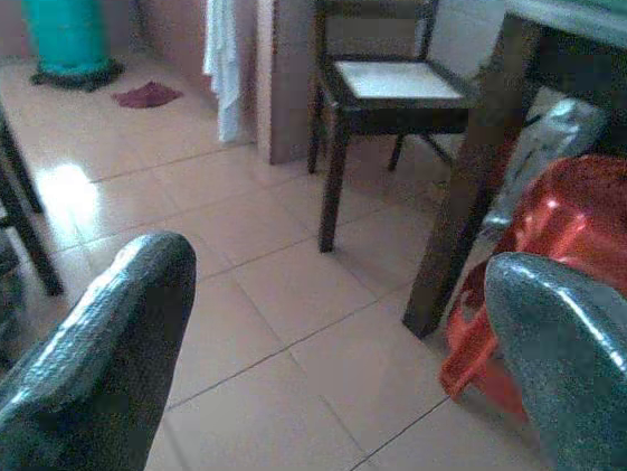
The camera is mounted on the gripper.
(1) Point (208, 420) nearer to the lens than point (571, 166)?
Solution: No
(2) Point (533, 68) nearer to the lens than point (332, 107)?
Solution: Yes
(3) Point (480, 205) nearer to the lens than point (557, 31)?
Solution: No
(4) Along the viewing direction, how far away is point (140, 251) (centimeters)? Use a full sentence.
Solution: From the viewpoint of this photo, point (140, 251) is 8.7 cm away.
